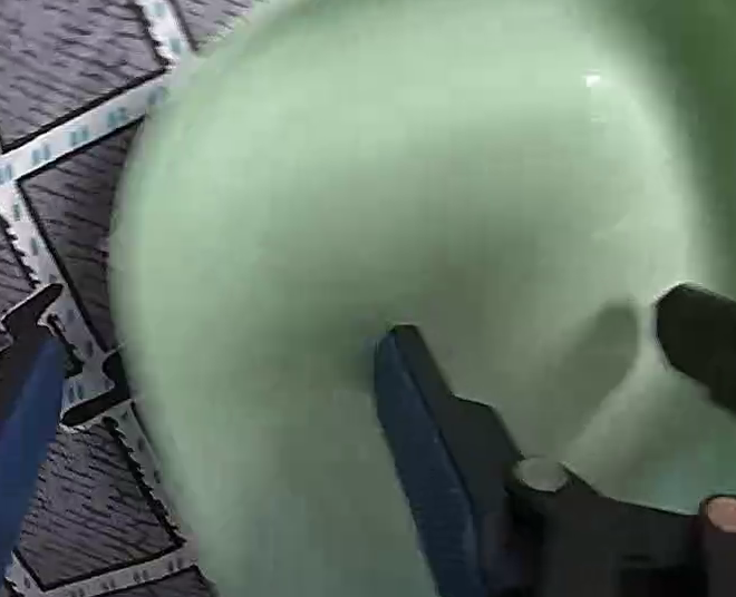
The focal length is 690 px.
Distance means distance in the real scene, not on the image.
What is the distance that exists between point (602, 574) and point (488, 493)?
20 mm

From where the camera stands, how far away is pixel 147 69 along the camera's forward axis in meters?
0.123

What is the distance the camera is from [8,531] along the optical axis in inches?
3.08

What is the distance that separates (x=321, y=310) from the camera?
0.434 ft

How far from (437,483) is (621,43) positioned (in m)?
0.101

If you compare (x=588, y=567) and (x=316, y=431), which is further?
(x=316, y=431)

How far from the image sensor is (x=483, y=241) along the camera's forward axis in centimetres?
13.9

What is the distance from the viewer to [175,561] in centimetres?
15.1

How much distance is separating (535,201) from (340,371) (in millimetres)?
53

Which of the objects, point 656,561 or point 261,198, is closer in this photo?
point 656,561

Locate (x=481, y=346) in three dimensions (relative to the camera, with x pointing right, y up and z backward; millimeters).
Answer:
(24, -11, -144)

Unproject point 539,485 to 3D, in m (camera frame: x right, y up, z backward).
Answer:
(0.023, -0.024, -0.085)

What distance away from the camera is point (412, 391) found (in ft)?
0.356

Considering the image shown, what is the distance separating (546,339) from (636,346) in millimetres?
25

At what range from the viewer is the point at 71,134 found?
12.2 centimetres

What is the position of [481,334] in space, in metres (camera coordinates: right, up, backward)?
(0.024, -0.008, -0.144)

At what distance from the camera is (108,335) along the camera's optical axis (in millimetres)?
134

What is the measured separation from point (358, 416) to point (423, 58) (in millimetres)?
72

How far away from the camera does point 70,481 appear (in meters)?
0.139

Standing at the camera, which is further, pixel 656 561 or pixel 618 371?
pixel 618 371

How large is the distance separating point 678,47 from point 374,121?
0.244ft
